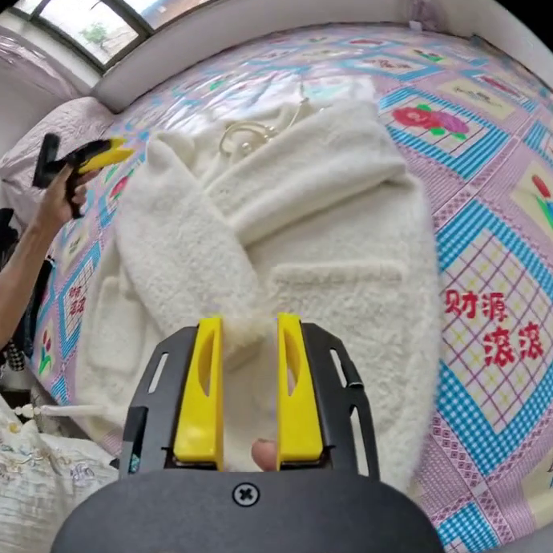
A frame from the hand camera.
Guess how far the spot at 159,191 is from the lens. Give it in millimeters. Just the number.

350

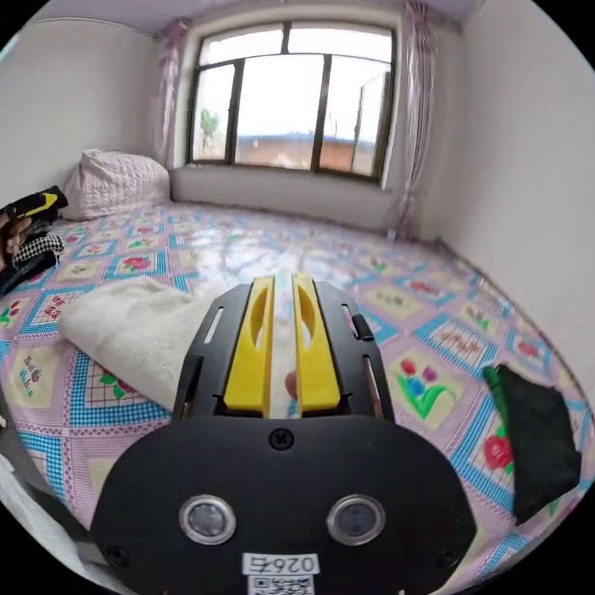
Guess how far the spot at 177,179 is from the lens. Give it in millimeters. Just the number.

1821

